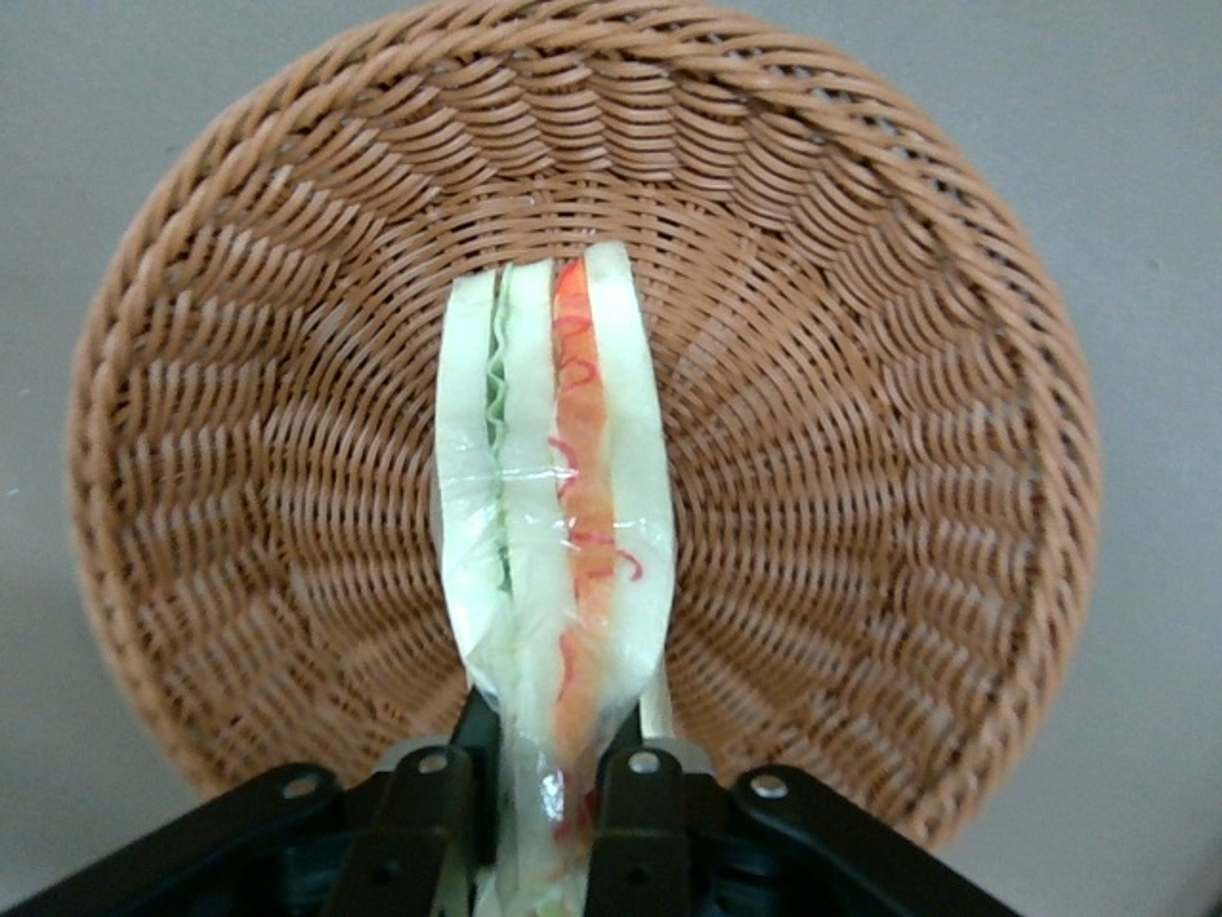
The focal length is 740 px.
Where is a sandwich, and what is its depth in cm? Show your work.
Position in the image: (554, 554)
Endpoints: (444, 590), (674, 572)
Apparent span = √((674 - 444)² + (590 - 572)²) = 231 px
Real span ≈ 4.6 cm
Distance from the camera = focal length · real span / apparent span = 740 · 4.6 / 231 = 14.7 cm
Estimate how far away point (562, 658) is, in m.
0.141
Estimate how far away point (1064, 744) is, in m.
0.281
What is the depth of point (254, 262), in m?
0.213
